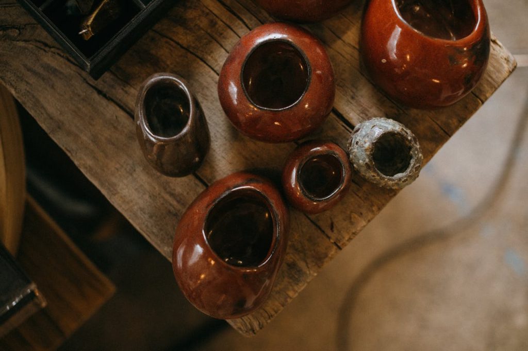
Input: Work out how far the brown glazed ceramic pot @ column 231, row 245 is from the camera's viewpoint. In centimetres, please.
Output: I'd estimate 55.7 cm.
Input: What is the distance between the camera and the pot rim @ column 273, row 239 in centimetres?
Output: About 50.6 cm.
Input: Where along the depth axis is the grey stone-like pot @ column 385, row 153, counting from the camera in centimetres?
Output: It's about 56.3 cm away.
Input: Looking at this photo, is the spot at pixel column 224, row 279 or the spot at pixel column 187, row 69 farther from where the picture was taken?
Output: The spot at pixel column 187, row 69 sits farther back.
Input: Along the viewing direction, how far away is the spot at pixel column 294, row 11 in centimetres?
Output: 54.0 cm or so.
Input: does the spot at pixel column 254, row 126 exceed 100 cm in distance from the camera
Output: nope
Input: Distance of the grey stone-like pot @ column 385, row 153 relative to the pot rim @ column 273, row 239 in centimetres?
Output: Close to 14.5 cm.
